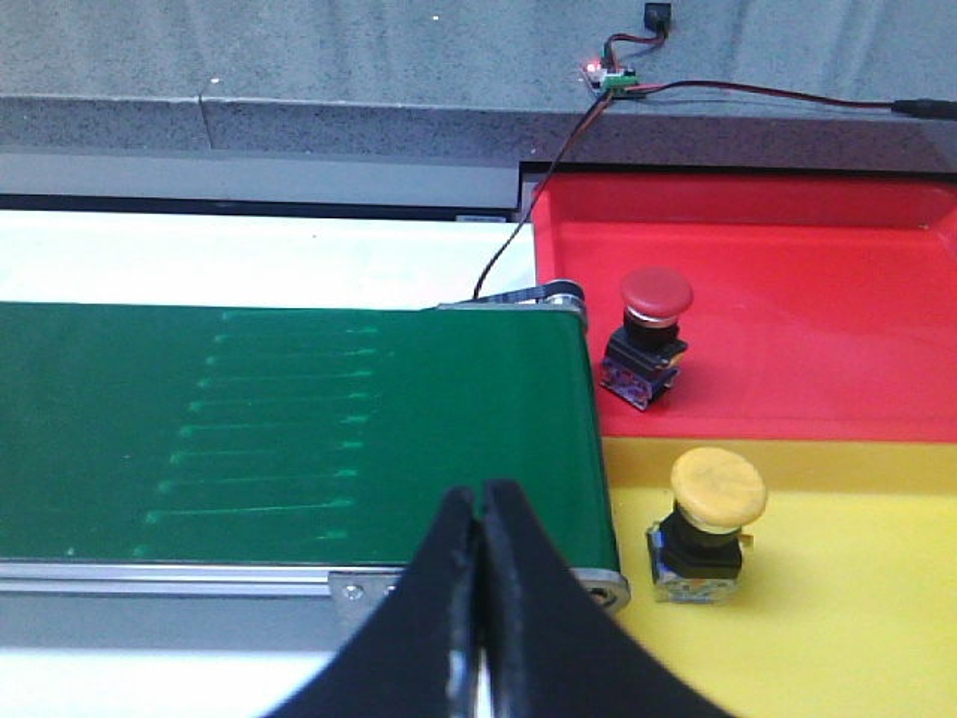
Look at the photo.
Width-wise, the large round red button seen at column 655, row 292 comes in at 36mm.
The real width of the yellow button seen at column 719, row 489 is roughly 36mm.
From the camera's viewpoint, the farther of the red tray seen at column 818, row 328 and the large round red button seen at column 655, row 292 is the red tray.
